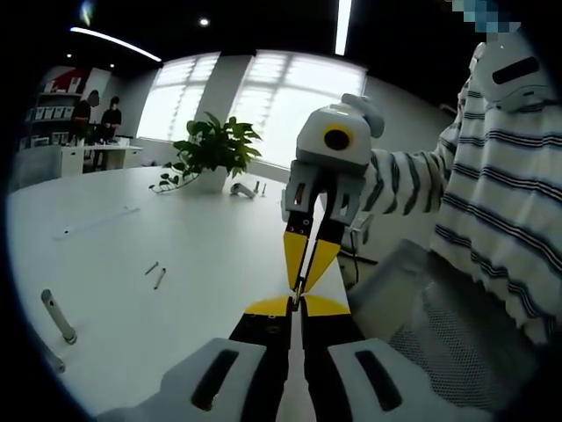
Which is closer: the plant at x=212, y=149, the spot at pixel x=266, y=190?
The plant at x=212, y=149
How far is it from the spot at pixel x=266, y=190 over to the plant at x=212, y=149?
57.6 centimetres
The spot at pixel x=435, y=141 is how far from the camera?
193.8 centimetres
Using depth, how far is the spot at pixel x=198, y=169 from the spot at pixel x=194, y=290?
57.1 centimetres
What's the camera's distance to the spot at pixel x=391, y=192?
26.3 centimetres
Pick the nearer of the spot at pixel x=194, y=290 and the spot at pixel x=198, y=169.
The spot at pixel x=194, y=290
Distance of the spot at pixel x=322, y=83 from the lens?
210.7 centimetres
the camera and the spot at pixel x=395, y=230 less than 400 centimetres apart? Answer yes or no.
Yes
